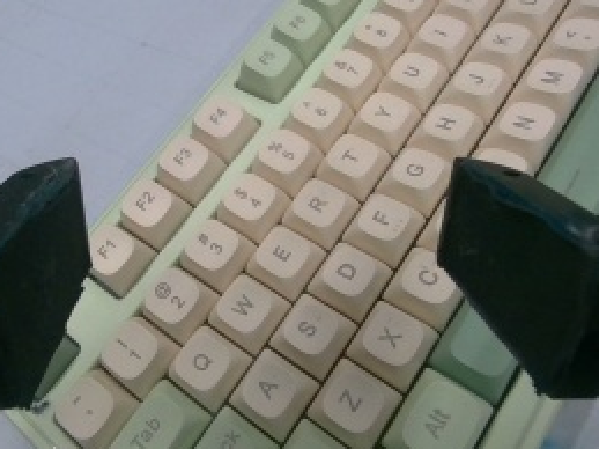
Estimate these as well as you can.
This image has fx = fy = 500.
The distance between the camera and pixel (x=195, y=443) comes out to thirteen centimetres.
In camera coordinates, pixel (x=563, y=427) has a depth of fourteen centimetres.
Of pixel (x=387, y=96) and pixel (x=565, y=202), the one farther from the camera is pixel (x=387, y=96).
Going straight from pixel (x=322, y=227) to pixel (x=387, y=96) covers five centimetres.
The real-world distance between pixel (x=195, y=443) and pixel (x=565, y=202) is approximately ten centimetres.
